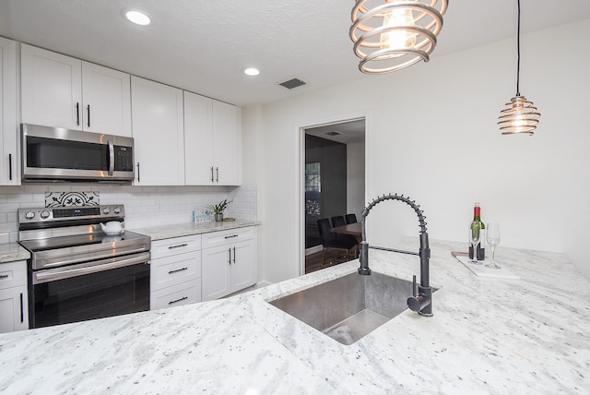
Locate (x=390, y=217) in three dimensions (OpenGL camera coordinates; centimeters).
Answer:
(88, -18, -254)

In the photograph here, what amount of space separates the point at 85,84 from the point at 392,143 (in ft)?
8.77

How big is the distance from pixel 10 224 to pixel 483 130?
148 inches

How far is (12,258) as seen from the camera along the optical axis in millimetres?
1730

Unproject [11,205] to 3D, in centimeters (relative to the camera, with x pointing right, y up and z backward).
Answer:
(-227, -6, -221)

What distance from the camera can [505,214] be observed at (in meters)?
2.01

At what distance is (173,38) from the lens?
1.94 meters

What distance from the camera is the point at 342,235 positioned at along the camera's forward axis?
4250 millimetres

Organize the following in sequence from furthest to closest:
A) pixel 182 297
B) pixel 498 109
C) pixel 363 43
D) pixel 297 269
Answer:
pixel 297 269 > pixel 182 297 > pixel 498 109 > pixel 363 43

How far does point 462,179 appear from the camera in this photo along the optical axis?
2176mm

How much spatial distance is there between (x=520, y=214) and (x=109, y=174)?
3.26 meters

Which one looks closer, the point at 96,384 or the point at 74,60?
the point at 96,384

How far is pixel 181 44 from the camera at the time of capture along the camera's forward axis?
2027 millimetres

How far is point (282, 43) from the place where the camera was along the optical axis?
2035 millimetres

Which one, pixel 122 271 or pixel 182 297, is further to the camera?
pixel 182 297

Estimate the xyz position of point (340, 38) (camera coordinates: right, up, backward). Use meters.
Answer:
(0.33, 1.13, -1.96)

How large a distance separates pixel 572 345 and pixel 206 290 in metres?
2.78

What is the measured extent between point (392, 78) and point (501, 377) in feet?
7.96

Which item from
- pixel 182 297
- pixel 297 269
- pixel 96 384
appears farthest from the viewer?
pixel 297 269

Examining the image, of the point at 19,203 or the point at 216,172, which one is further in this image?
the point at 216,172

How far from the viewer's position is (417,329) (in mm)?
853

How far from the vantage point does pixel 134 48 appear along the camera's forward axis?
2.08 m

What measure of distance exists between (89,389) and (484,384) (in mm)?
864
